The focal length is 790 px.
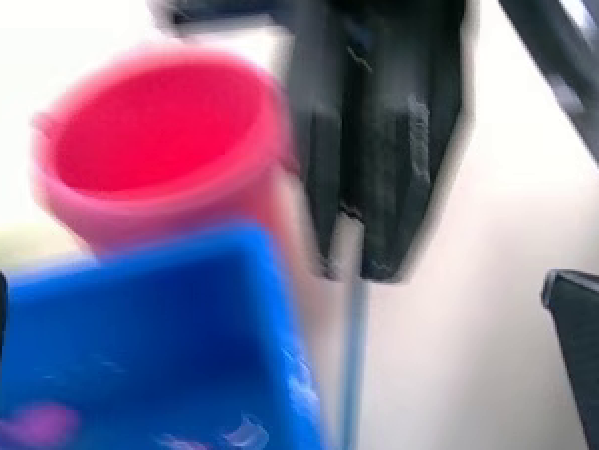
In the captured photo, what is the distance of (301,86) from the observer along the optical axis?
155mm

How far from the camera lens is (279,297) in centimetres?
28.0

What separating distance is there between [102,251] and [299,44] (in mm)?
169

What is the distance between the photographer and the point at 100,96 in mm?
367

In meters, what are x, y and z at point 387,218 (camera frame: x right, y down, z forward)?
(0.015, -0.001, 0.145)

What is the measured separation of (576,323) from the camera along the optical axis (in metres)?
0.096

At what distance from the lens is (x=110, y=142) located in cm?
37.3

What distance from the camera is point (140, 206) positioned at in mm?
292

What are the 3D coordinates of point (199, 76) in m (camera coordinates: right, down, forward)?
(-0.049, -0.071, 0.372)

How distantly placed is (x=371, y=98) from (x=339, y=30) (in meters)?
0.020

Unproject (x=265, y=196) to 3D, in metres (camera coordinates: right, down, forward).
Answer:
(-0.015, -0.012, 0.313)

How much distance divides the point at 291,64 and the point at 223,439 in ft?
0.596

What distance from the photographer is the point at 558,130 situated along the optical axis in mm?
485

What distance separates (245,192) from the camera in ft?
0.992

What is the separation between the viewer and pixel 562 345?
0.330 ft
